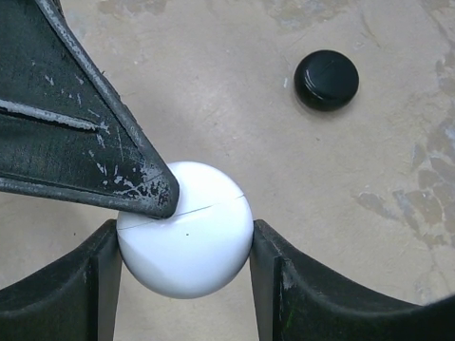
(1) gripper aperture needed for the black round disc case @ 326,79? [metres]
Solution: About 0.048 metres
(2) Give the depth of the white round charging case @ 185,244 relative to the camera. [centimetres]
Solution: About 12.4 centimetres
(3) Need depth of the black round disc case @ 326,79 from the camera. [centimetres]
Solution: About 28.1 centimetres
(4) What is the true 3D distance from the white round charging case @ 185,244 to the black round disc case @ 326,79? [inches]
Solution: About 8.4 inches
